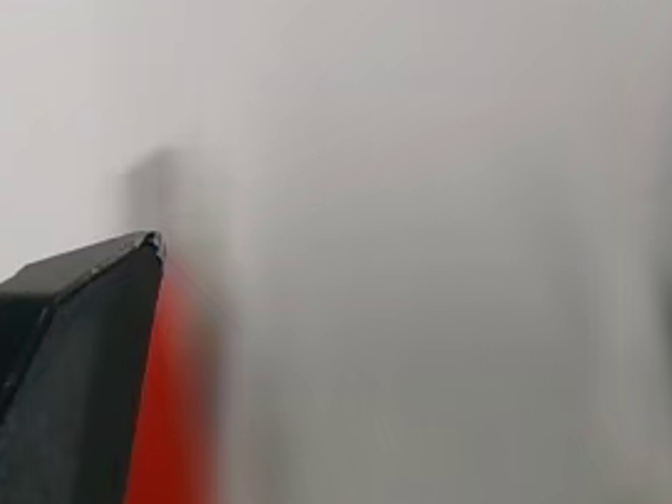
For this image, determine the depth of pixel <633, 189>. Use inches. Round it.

Pixel <633, 189> appears at a camera distance of 6 inches.

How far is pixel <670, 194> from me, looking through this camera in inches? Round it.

The range from the camera to pixel <670, 194> is 6 inches.

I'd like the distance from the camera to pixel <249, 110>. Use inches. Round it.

The picture puts pixel <249, 110> at a depth of 7 inches.

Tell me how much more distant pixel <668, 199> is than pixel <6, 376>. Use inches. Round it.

Depth-wise, pixel <668, 199> exceeds pixel <6, 376> by 3 inches.

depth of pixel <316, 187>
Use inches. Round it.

Measured from the camera, pixel <316, 187> is 6 inches away.

